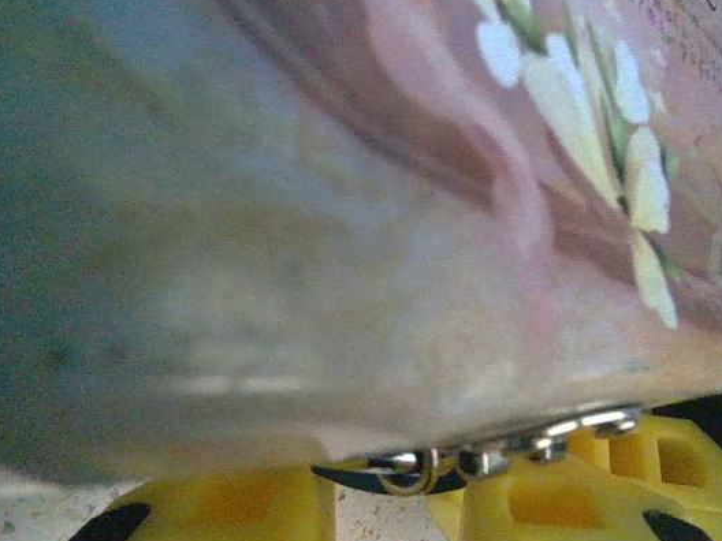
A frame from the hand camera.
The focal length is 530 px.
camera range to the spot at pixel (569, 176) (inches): 2.6
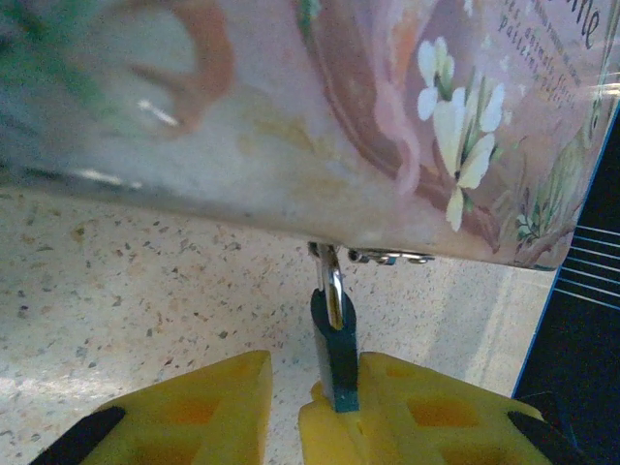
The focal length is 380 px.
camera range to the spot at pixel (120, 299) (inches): 4.7
